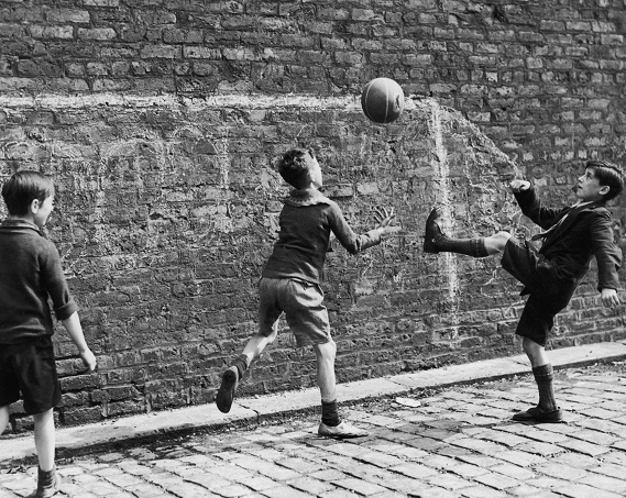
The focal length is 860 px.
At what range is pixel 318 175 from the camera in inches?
214

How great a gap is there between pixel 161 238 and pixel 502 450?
101 inches

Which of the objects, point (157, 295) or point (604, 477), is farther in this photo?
point (157, 295)

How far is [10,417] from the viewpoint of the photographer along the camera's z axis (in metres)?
5.29

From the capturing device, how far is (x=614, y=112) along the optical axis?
7.79 metres

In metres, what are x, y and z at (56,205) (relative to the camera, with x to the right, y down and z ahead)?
(-1.63, -0.28, 5.42)

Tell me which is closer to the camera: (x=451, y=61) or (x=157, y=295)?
(x=157, y=295)

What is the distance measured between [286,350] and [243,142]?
1535mm

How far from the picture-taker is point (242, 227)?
607cm

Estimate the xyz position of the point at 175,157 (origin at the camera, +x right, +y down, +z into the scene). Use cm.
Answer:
(-93, -62, 581)

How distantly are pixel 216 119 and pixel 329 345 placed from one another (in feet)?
5.88

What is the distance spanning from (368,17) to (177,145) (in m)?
1.87

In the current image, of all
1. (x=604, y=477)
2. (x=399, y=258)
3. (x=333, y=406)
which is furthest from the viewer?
(x=399, y=258)

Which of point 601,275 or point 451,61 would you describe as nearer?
point 601,275

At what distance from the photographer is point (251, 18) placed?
6.07 m

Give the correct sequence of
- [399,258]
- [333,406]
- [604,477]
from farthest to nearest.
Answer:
[399,258], [333,406], [604,477]

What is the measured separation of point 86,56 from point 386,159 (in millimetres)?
2411

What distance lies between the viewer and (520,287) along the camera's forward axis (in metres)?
7.35

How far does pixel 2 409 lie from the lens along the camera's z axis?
4.17m

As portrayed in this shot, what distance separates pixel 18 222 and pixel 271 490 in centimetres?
184

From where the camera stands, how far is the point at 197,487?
14.4ft

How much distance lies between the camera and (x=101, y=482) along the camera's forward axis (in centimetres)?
452

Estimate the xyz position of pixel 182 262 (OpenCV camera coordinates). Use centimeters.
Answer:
(-89, 9, 585)
